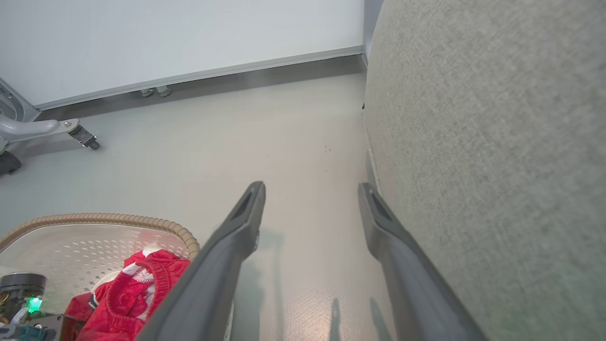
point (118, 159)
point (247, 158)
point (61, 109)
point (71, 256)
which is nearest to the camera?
point (71, 256)

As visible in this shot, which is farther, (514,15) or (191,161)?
(191,161)

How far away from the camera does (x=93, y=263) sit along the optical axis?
328 mm

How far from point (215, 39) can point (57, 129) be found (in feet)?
1.470

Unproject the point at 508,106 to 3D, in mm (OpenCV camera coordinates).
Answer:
(78, -24, 84)

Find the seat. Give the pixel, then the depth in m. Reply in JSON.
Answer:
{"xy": [496, 142], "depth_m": 0.087}

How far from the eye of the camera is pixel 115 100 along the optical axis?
27.98 inches

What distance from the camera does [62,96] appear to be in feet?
1.990

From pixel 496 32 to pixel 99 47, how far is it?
2.399ft

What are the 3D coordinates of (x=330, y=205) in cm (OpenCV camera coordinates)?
(4.8, 5.9, 38.9)

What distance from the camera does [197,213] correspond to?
0.421 metres

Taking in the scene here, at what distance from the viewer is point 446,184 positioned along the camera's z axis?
0.116 metres

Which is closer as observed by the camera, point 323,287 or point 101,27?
point 323,287

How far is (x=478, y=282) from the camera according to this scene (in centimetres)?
9.4

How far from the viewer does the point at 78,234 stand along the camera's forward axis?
28.3 cm

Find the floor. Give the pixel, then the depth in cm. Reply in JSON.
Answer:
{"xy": [284, 132], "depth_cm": 50.8}

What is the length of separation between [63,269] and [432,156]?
47.1cm

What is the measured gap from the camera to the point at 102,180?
513 millimetres

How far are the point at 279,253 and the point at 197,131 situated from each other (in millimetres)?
368
